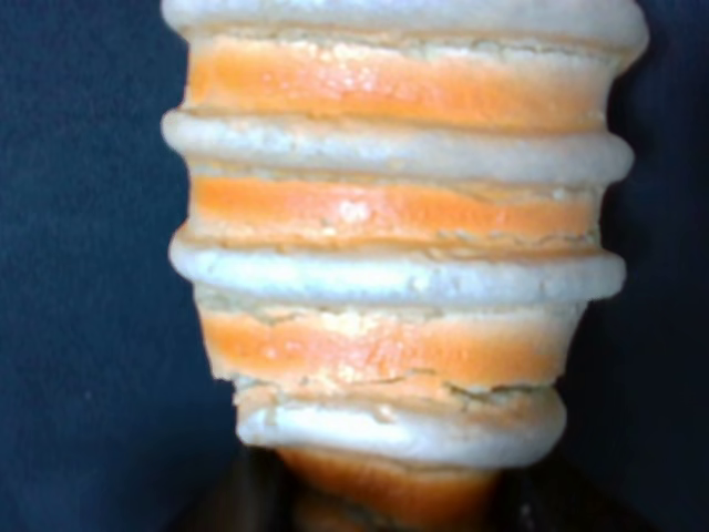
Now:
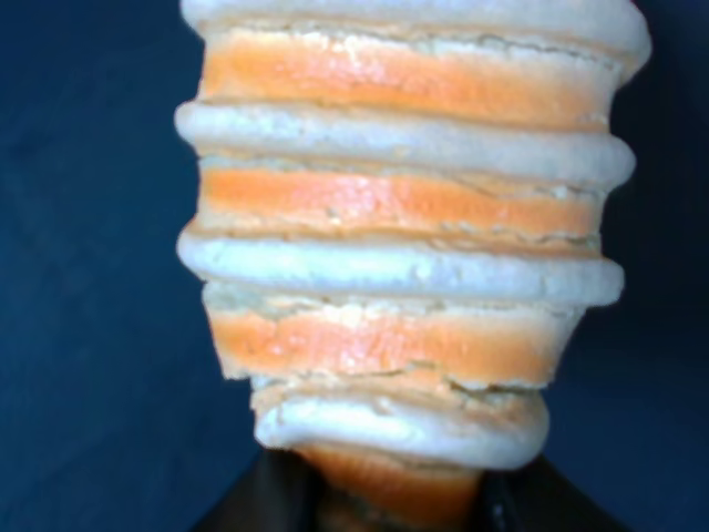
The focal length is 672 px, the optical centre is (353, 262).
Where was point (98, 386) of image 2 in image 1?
out of view
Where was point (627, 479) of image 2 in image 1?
out of view
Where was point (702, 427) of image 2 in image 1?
out of view
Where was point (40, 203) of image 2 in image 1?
out of view
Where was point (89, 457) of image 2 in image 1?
out of view
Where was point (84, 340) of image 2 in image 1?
out of view
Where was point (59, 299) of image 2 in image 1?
out of view
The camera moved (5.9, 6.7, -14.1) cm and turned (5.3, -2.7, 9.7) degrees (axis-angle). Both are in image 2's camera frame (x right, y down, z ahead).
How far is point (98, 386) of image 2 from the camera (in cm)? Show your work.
Match in image 1: out of view, so can't triangulate
Depth by eye: about 28.3 cm
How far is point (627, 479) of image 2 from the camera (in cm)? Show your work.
Match in image 1: out of view, so can't triangulate
Depth by eye: about 27.9 cm
